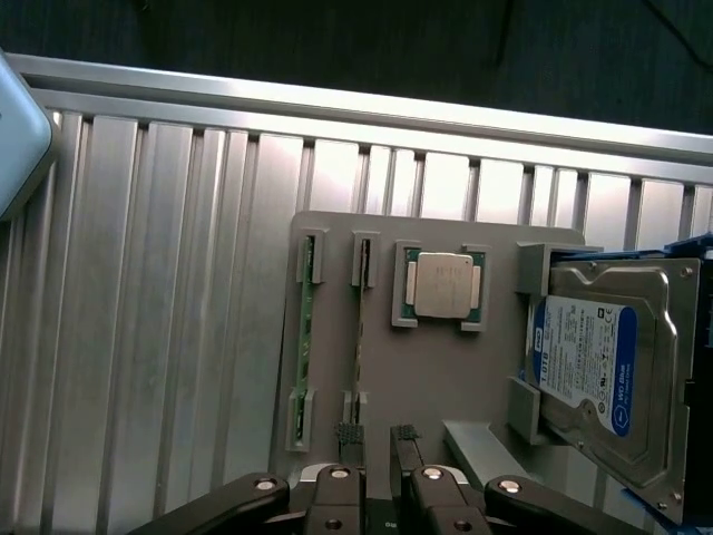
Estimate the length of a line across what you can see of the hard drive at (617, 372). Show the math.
True span ≈ 10.1 cm
Opposite edges: (617, 259), (617, 478)
Span in pixels = 478 - 259 = 219 px
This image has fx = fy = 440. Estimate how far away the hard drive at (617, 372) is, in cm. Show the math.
Distance from the camera = focal length · true span / span in pixels = 440 · 10.1 / 219 = 20.3 cm
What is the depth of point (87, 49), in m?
1.127
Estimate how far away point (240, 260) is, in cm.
31.4
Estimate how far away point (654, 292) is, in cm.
18.2
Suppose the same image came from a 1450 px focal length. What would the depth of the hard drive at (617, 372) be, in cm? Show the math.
Distance from the camera = focal length · true span / span in pixels = 1450 · 10.1 / 219 = 66.9 cm
